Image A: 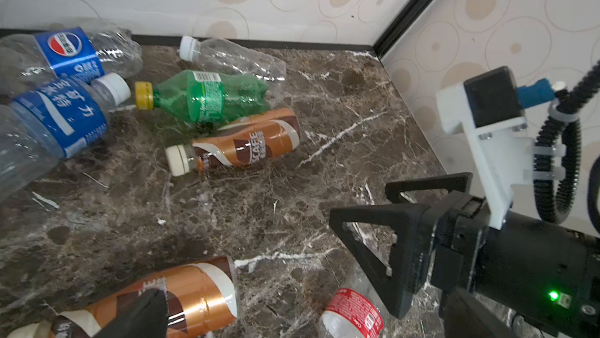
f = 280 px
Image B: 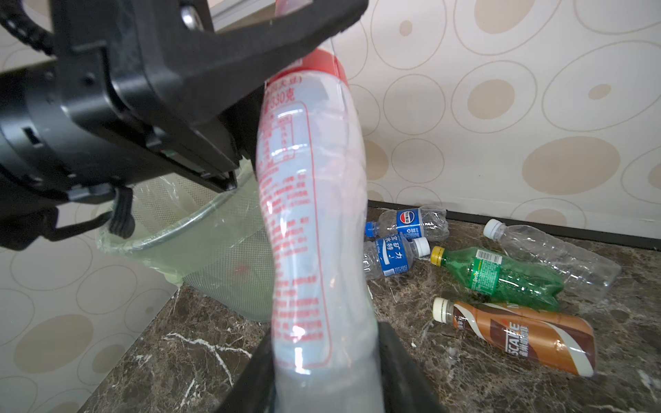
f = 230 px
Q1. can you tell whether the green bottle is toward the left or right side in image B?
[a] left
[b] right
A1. b

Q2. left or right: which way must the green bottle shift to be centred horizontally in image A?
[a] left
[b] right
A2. b

